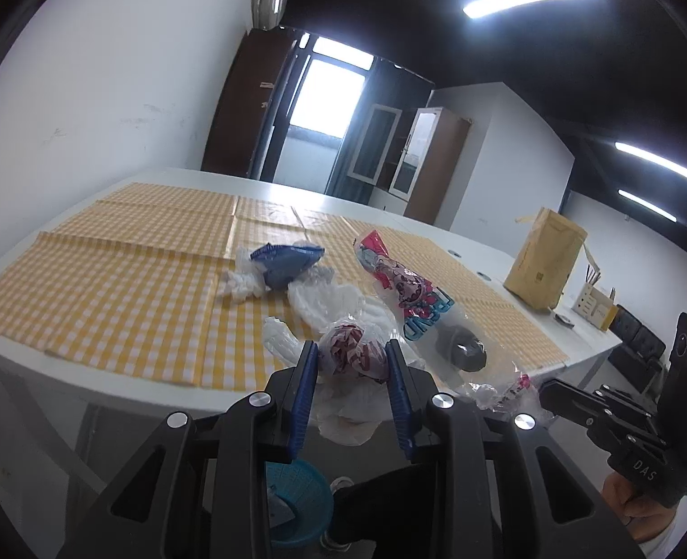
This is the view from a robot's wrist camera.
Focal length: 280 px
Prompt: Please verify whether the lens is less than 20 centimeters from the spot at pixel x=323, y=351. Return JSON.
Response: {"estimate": true}

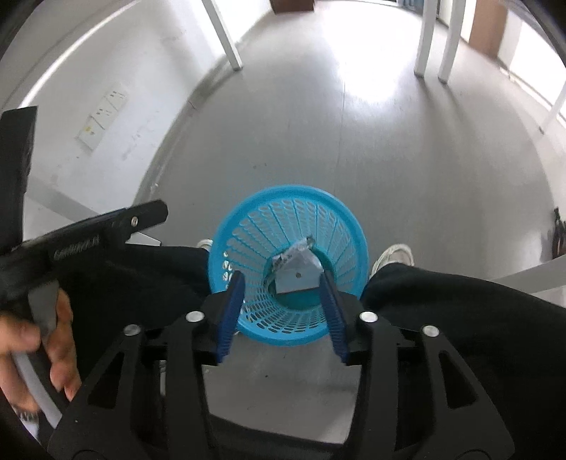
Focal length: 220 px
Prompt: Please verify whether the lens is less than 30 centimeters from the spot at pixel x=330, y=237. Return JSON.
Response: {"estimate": false}

